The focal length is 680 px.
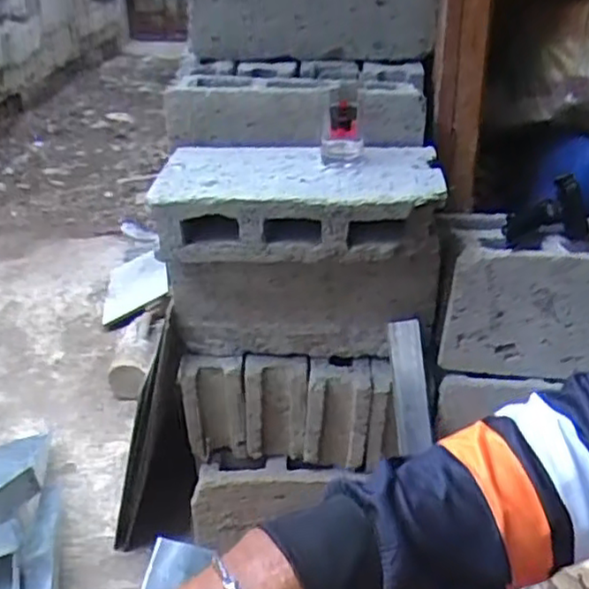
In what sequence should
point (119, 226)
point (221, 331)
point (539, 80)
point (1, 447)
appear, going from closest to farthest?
point (221, 331)
point (539, 80)
point (1, 447)
point (119, 226)

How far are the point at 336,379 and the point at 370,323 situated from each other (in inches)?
4.05

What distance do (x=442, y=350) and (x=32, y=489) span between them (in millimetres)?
670

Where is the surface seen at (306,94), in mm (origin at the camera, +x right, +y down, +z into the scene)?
(20, -319, 1085)

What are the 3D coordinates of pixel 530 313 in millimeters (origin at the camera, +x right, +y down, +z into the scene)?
(349, 29, 1000)

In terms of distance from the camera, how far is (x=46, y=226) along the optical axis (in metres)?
2.567

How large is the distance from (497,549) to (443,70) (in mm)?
914

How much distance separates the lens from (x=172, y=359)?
43.20 inches

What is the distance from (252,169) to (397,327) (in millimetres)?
320

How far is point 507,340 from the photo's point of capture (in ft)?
3.337

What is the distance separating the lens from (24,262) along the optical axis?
7.539 ft

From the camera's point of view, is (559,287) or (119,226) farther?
(119,226)

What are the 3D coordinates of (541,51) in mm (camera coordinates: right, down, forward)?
(432, -424, 1185)

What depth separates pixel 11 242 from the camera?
2.445 m

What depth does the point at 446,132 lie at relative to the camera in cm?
108.6

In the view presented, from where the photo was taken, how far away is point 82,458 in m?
1.485

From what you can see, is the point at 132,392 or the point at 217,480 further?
the point at 132,392

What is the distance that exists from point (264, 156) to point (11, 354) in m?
1.118

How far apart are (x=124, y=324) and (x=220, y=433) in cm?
91.8

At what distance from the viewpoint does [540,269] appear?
3.173ft

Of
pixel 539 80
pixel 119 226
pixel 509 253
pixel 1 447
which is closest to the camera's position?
pixel 509 253

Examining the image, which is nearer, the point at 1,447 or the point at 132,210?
the point at 1,447

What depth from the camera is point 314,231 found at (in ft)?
3.065
